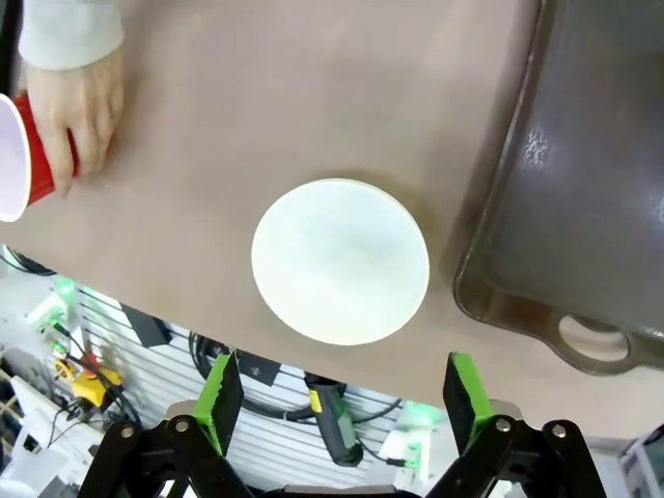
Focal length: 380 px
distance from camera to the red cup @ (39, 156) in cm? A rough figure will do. 20 cm.
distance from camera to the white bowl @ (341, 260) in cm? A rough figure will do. 24 cm.
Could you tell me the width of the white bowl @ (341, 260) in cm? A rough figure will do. 11 cm.
